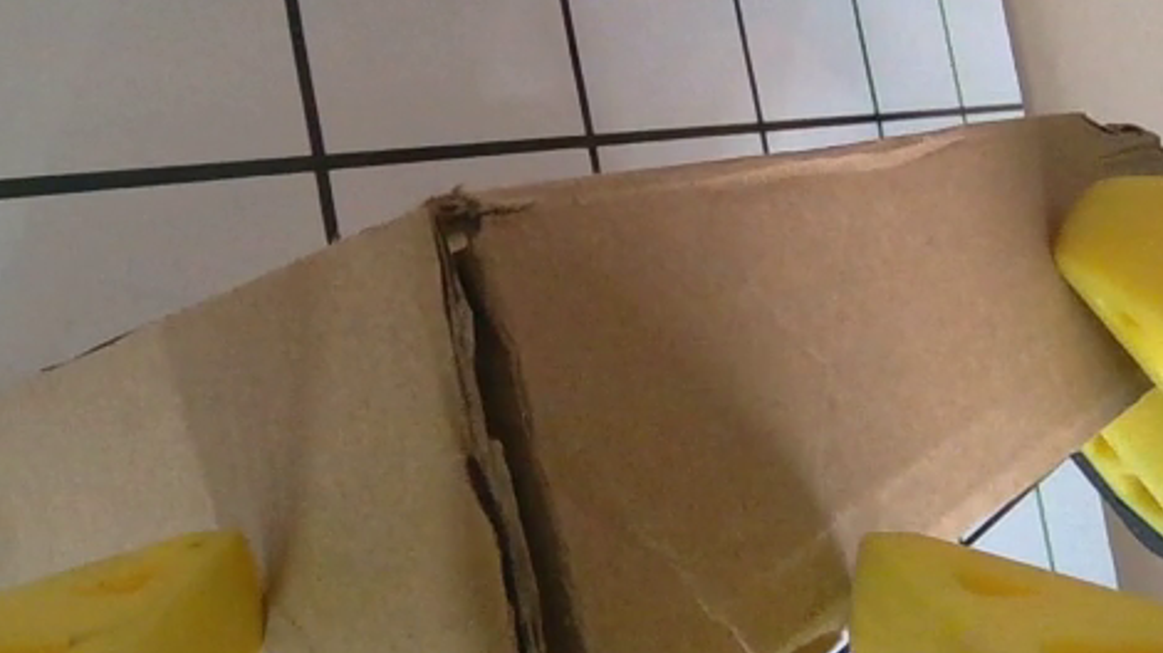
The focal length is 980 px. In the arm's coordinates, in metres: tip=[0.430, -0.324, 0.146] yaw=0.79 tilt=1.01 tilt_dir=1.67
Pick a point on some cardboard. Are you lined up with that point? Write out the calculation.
Cardboard: pixel (553, 451)
Spot straight below the gripper: (549, 576)
Error right in the image ≈ -0.013 m
Error up in the image ≈ 0.011 m
Image right, in the arm's axes = (cos(yaw), sin(yaw)) = (cos(0.79), sin(0.79)) = (0.704, 0.710)
Image up, in the arm's axes = (-sin(yaw), cos(yaw)) = (-0.710, 0.704)
Move = error right · image right + error up · image up = -0.013 · (0.704, 0.710) + 0.011 · (-0.710, 0.704) = (-0.017, -0.001) m
New position = tip + move = (0.430, -0.324) + (-0.017, -0.001) = (0.413, -0.325) m
Distance to move = √((-0.017)² + (-0.001)²) = 0.017 m
Lined up (within 0.02 m)? 0.017 < 0.02, so yes
